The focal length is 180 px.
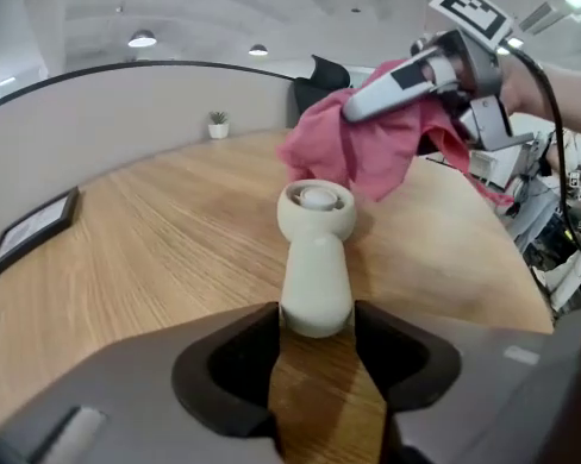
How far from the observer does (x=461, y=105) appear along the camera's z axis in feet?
0.310

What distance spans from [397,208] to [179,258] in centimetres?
26.6

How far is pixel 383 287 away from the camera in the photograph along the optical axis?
130 millimetres

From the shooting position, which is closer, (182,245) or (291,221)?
(291,221)

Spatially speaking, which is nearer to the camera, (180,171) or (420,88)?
(420,88)

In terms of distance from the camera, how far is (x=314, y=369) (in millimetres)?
91

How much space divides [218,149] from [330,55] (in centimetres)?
591.0

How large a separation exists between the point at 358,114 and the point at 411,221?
153 millimetres

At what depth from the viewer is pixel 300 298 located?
0.319 ft

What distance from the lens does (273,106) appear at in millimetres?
704

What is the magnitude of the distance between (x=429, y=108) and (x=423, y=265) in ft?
0.493

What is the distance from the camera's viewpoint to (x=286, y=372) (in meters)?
0.091

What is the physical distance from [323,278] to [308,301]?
0.015 m

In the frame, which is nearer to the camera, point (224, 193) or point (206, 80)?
point (224, 193)

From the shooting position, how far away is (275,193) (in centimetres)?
25.0

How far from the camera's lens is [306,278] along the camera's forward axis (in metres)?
0.102

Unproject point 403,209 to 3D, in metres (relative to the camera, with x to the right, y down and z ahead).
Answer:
(0.160, -0.030, 0.223)

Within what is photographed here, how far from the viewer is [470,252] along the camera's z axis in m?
0.151

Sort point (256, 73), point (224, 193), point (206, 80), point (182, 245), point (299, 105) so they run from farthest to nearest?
point (299, 105) → point (256, 73) → point (206, 80) → point (224, 193) → point (182, 245)

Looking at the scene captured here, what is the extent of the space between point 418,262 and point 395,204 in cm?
11.9

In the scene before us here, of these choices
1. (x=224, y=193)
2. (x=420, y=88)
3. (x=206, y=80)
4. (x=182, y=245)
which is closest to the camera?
(x=420, y=88)

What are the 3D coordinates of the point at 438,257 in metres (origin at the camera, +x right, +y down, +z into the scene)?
(0.154, 0.030, 0.150)

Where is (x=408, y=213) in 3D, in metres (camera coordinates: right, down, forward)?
(0.164, -0.024, 0.216)
